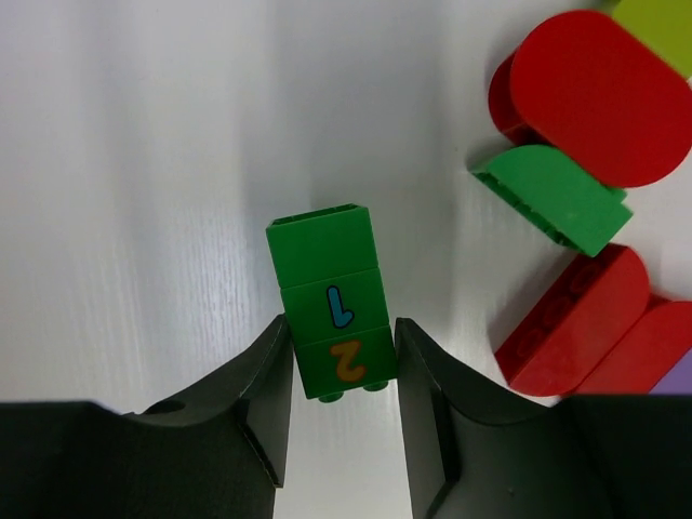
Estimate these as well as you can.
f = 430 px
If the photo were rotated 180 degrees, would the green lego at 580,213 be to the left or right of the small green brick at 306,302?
left
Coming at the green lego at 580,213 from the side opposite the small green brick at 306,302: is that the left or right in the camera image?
right
